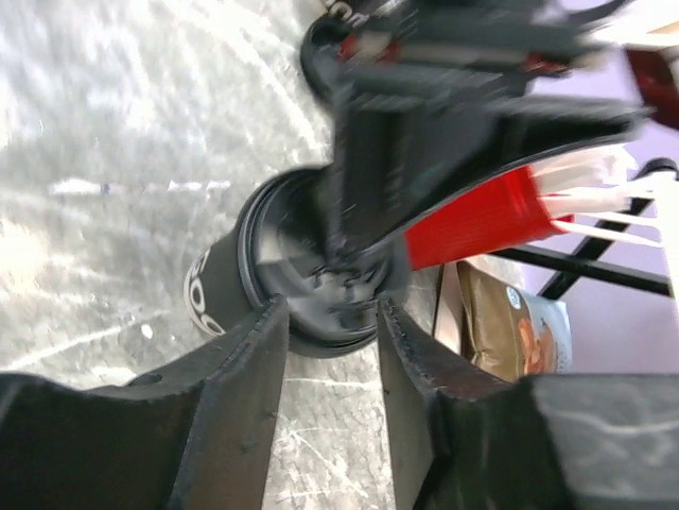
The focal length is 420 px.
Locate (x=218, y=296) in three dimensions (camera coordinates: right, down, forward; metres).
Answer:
(-0.062, 0.021, 0.201)

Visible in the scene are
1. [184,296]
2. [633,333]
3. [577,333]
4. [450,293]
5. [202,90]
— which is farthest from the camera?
[577,333]

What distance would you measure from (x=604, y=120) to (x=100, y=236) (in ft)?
0.789

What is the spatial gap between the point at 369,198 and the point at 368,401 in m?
0.236

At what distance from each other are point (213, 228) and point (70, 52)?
0.129 m

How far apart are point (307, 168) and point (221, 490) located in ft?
0.473

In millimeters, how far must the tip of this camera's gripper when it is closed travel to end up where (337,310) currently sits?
33

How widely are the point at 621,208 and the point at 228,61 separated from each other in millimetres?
300

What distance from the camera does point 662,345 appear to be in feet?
1.821

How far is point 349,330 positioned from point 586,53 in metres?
0.137

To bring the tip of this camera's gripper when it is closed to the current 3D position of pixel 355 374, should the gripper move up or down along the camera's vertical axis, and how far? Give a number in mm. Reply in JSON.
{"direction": "down", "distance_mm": 82}

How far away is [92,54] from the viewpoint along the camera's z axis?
9.76 inches

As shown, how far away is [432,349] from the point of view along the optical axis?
9.4cm

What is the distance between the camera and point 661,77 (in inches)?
6.60

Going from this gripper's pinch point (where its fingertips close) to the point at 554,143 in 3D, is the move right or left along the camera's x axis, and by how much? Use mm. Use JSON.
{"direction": "right", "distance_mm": 74}

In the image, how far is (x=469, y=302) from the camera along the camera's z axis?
42.1 cm

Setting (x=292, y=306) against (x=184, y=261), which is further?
(x=184, y=261)

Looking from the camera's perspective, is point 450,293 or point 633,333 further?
point 633,333

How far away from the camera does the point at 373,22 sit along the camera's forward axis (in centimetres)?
14.2

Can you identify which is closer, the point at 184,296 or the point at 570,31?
the point at 570,31

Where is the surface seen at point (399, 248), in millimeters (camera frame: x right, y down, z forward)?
(25, -2, 205)

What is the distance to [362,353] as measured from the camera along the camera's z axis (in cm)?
35.7

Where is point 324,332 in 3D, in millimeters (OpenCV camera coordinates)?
(-10, 33, 176)

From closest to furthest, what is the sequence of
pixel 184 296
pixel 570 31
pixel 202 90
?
pixel 570 31
pixel 184 296
pixel 202 90

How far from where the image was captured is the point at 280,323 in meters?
0.130

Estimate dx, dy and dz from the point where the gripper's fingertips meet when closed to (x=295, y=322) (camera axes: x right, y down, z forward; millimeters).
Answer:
(-16, 10, 23)

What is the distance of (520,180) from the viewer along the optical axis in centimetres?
31.3
